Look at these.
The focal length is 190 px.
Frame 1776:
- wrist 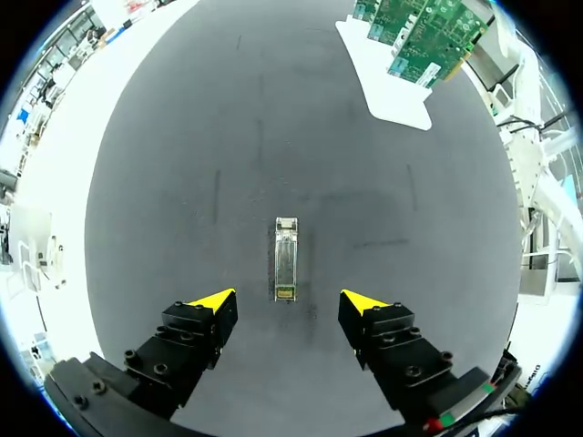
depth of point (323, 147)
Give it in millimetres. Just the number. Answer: 145
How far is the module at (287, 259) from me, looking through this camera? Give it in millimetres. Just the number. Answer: 130
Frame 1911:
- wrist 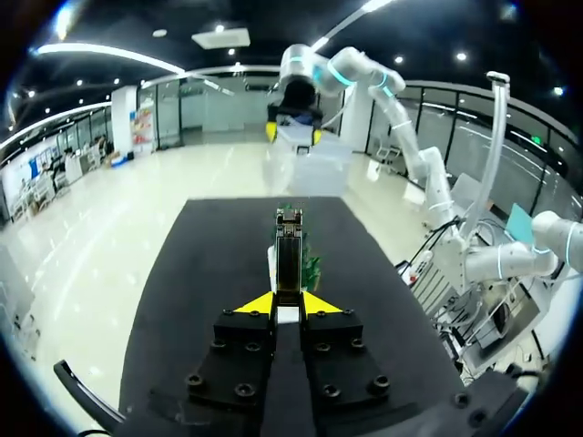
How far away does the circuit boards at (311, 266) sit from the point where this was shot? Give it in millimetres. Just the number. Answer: 318
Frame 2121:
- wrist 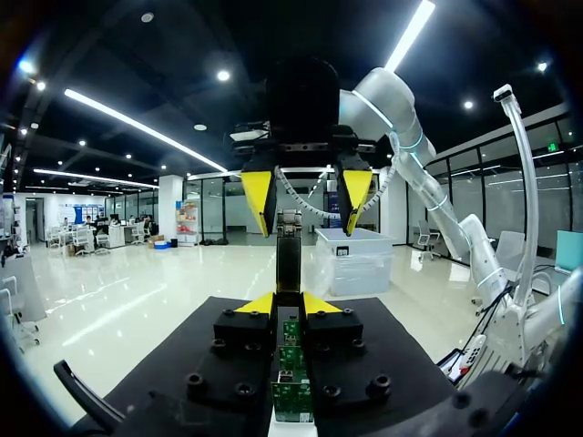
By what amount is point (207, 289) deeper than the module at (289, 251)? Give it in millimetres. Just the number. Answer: 2325
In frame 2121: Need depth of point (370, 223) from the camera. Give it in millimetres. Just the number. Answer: 5327
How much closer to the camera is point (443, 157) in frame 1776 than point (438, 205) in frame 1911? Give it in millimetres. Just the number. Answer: 483
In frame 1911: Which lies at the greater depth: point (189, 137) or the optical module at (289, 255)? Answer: point (189, 137)
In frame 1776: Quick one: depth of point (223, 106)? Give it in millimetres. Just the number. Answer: 146
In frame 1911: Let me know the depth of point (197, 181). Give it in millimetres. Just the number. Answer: 2781
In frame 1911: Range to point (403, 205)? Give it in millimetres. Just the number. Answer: 2791
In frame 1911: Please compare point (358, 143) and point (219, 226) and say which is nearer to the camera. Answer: point (219, 226)
